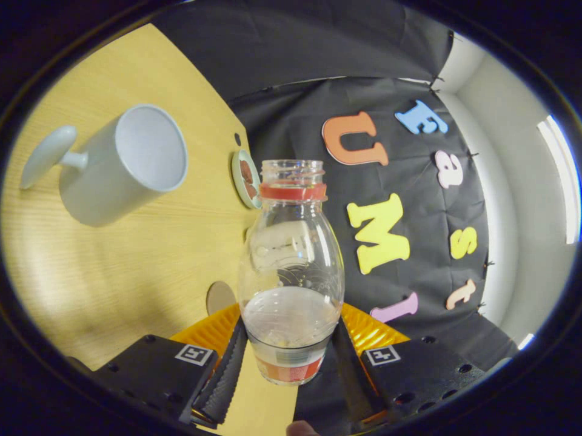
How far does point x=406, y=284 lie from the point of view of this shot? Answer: 81.1 centimeters, roughly.
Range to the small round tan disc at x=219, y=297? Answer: 33.7 centimeters.
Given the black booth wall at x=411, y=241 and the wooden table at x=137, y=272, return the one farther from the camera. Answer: the black booth wall
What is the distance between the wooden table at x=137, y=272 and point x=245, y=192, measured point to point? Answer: Roughly 44.9 centimeters.
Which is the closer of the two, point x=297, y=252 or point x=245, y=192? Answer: That's point x=297, y=252.
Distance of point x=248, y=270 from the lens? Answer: 9.6 centimeters, roughly.
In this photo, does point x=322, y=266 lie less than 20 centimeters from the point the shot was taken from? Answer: Yep.
